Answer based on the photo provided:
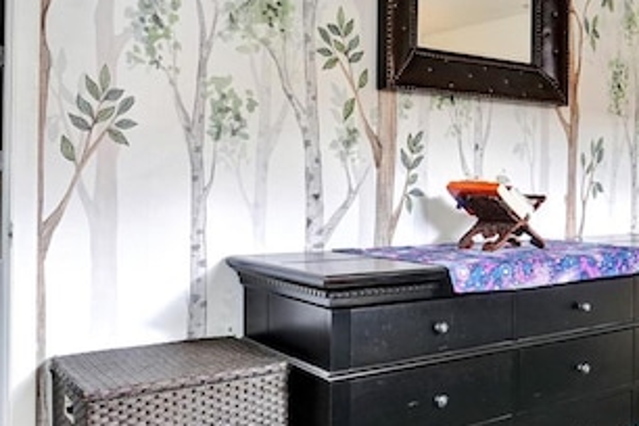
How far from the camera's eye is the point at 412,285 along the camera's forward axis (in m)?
2.01

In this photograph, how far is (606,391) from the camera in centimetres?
248

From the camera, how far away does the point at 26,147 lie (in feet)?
6.60

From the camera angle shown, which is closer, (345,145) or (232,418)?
(232,418)

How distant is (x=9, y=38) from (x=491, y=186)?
1604 mm

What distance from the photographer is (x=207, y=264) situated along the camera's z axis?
2.29 metres

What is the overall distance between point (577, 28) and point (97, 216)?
7.50ft

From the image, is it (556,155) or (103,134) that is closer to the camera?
(103,134)

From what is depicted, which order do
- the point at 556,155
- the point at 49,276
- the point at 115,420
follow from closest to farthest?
the point at 115,420, the point at 49,276, the point at 556,155

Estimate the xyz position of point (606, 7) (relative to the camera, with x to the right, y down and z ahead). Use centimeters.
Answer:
(139, -99, 327)

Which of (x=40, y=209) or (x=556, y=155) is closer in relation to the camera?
(x=40, y=209)

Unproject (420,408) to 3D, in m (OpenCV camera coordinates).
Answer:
(0.29, 0.56, 2.03)

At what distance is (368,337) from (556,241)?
138 centimetres

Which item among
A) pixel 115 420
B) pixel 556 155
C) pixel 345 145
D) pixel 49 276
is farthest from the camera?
pixel 556 155

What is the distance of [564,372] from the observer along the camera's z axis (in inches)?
92.5

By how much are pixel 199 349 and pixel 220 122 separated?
712 millimetres

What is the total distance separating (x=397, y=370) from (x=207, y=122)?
3.18 feet

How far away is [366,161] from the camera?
8.48 ft

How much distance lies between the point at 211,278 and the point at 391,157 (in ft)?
2.69

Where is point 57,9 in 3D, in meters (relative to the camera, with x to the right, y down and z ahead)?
(-0.74, -0.58, 2.04)

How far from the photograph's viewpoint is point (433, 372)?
2.05 metres

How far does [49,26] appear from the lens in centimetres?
203

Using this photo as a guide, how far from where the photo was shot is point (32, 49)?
2.01 m
